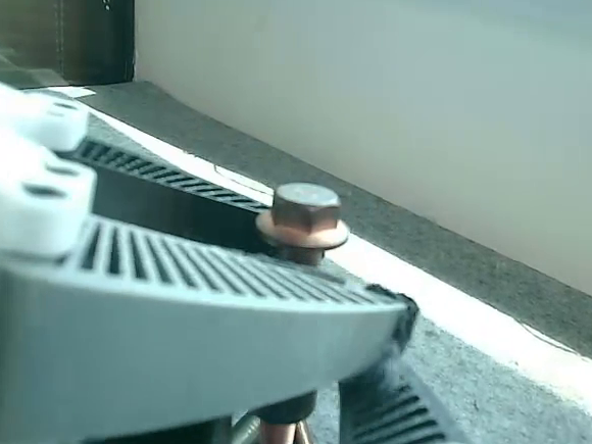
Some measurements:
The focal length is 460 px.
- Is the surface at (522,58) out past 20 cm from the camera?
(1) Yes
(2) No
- 1
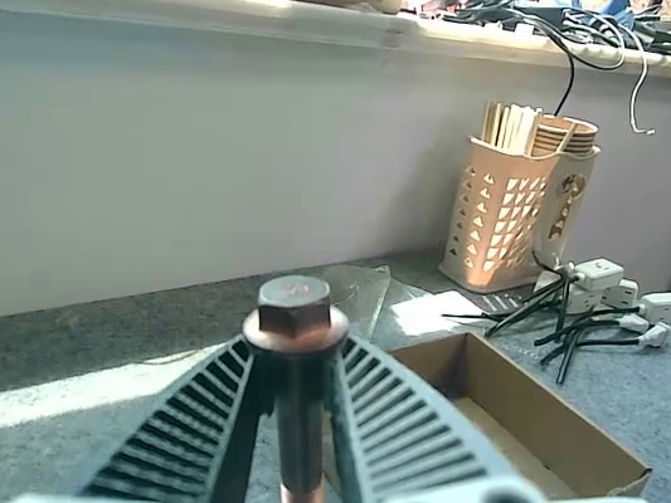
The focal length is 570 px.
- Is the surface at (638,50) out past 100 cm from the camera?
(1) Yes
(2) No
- 2
